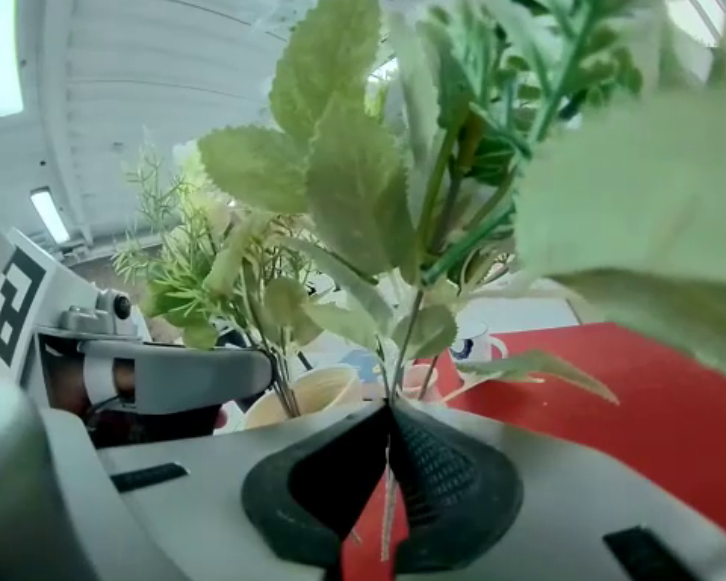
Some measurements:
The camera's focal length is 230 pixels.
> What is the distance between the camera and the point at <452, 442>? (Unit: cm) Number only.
6.3
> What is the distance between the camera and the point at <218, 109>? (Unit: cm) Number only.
173.5
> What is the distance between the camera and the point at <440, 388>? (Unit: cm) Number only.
39.5
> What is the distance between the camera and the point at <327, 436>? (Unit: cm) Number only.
7.0
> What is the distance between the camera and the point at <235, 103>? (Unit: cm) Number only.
175.0
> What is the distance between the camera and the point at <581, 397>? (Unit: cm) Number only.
22.4
